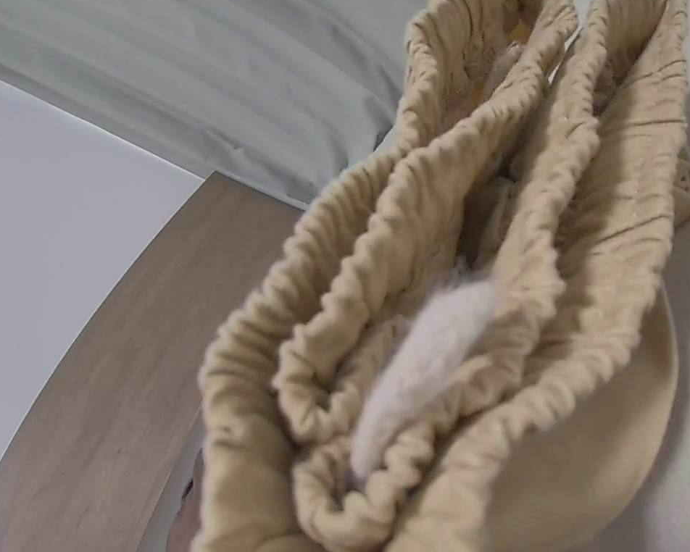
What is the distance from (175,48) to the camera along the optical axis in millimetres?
1053

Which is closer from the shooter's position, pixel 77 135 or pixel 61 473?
pixel 61 473

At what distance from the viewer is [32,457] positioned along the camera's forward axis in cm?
67.8

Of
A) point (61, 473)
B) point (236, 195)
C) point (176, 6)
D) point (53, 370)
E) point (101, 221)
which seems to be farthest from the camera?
point (236, 195)

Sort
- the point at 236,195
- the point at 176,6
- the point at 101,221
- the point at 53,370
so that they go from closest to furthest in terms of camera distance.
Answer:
the point at 53,370, the point at 176,6, the point at 101,221, the point at 236,195

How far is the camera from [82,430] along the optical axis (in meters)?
0.760

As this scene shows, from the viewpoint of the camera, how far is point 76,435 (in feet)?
2.453

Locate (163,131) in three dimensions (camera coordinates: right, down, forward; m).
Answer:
(-0.668, -0.533, 1.269)

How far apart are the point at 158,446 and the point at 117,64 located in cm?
124.7

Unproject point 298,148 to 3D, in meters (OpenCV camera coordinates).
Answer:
(-0.157, -0.431, 1.236)

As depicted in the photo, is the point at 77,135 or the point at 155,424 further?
the point at 77,135

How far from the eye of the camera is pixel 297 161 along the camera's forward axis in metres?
1.272

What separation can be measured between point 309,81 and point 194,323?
779 mm

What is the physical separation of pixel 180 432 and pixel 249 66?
1.051 meters

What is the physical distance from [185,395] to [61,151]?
107.4 cm

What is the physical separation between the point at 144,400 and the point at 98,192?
2.557 ft

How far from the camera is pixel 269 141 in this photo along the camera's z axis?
4.092ft

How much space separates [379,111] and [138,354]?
0.954 m

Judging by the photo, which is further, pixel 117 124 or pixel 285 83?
pixel 117 124

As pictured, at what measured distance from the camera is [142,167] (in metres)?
1.313

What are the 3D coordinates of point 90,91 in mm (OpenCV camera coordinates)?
(-965, -703, 1192)

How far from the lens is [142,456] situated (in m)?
0.780

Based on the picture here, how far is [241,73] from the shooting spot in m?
1.081
